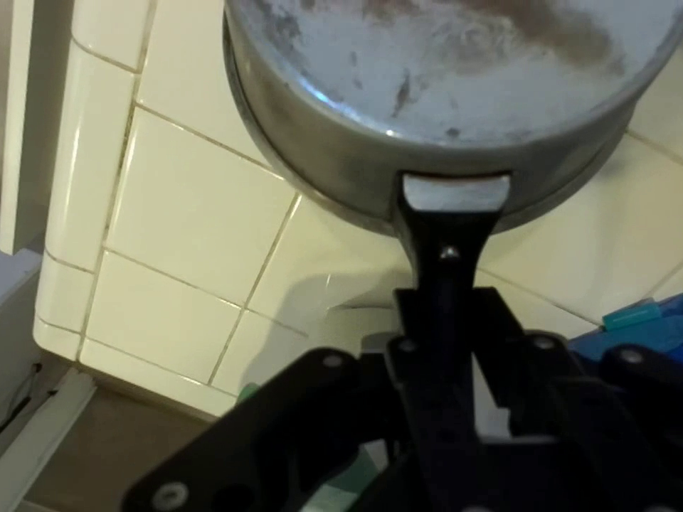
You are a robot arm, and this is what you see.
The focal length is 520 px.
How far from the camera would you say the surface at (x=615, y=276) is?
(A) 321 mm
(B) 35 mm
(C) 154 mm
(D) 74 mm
A

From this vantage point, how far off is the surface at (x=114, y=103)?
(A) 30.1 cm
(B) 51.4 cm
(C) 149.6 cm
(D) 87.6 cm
A

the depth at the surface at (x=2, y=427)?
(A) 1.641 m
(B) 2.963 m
A

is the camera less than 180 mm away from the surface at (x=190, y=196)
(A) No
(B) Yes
A

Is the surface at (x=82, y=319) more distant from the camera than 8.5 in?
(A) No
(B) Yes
B

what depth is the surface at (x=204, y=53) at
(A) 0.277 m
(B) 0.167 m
A

